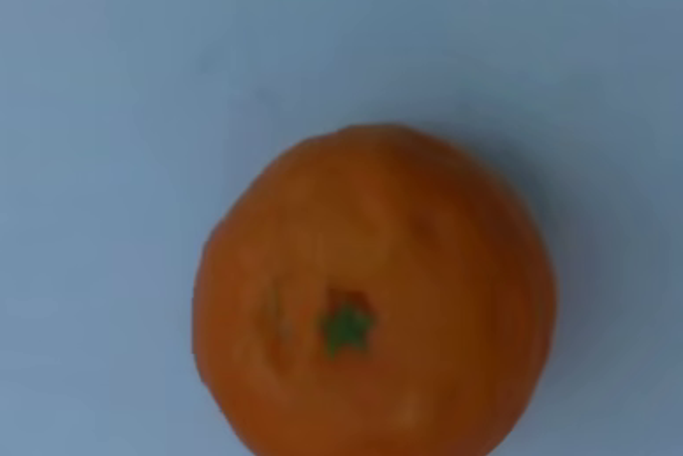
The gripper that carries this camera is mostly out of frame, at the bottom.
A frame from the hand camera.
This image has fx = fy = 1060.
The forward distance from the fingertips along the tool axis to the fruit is 2.5 inches.
